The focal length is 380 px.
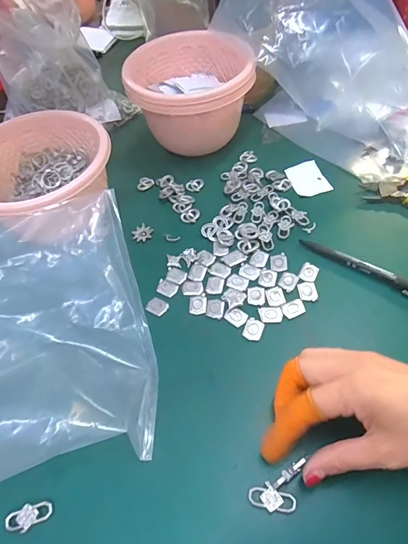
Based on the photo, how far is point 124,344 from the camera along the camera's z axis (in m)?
0.311

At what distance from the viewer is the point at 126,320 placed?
312mm

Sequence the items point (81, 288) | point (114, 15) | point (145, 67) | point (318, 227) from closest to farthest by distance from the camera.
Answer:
1. point (81, 288)
2. point (318, 227)
3. point (145, 67)
4. point (114, 15)

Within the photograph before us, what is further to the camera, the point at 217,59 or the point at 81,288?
the point at 217,59

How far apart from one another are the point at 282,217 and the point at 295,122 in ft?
0.606

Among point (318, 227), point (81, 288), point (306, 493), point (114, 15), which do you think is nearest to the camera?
point (306, 493)

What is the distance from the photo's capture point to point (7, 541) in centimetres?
25.8

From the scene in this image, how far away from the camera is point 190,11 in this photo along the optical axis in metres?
0.662

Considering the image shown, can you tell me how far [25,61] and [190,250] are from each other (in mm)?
271

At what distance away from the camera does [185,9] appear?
26.00 inches

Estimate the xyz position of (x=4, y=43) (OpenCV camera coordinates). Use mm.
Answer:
(-207, -237, 392)

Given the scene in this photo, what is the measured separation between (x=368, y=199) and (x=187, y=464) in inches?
12.74

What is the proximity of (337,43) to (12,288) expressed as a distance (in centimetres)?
41.3

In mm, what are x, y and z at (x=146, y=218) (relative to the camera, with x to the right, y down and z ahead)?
(-65, -60, 427)

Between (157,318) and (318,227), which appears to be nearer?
(157,318)

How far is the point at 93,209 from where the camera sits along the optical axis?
319 mm

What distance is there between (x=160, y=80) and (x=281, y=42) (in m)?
0.169

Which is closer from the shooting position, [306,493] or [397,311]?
[306,493]

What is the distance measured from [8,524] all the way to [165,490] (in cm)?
11.0

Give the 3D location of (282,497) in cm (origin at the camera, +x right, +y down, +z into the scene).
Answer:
(5.3, 15.3, 25.7)

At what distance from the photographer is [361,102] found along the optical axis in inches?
19.72

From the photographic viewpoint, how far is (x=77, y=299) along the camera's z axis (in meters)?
0.310

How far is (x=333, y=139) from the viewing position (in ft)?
1.602
